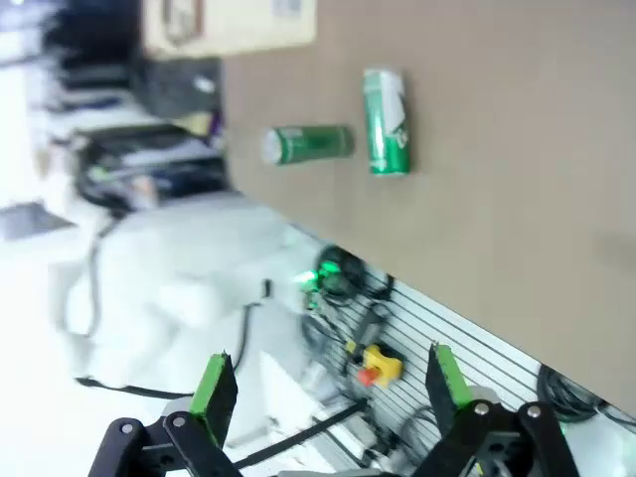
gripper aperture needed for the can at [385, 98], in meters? 0.047 meters
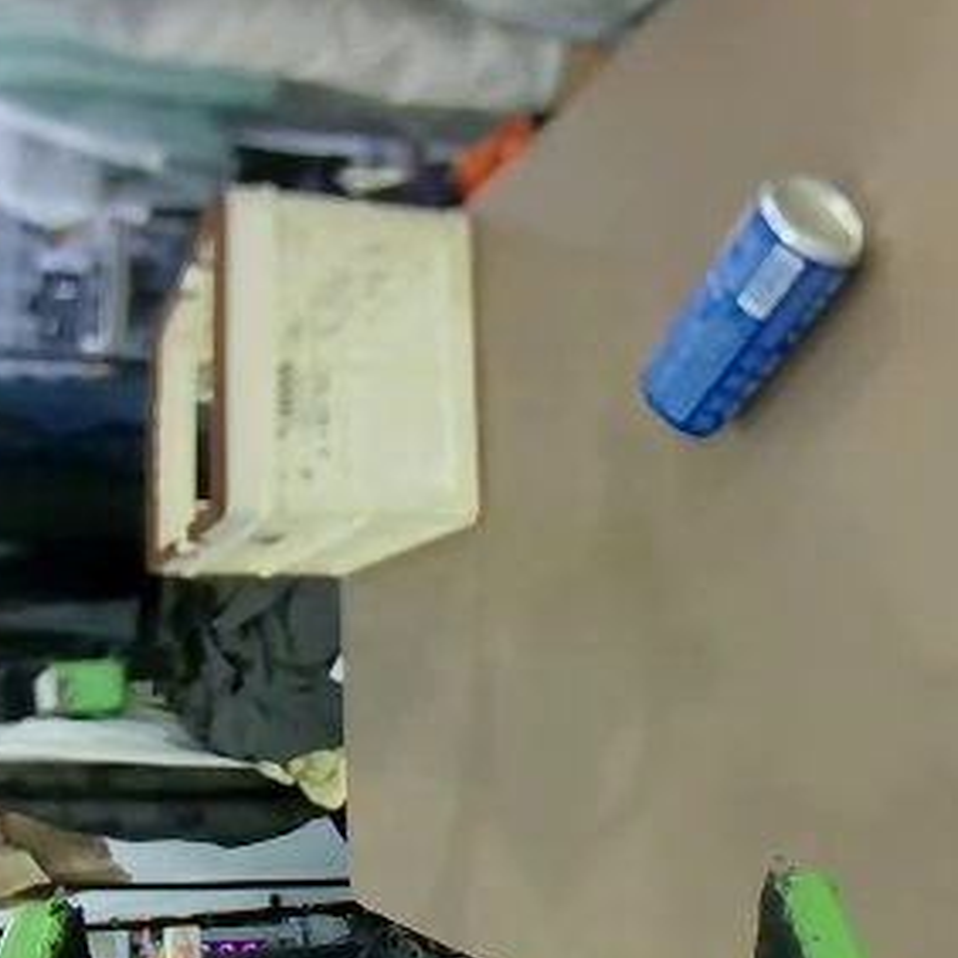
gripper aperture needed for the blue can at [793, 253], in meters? 0.050 meters
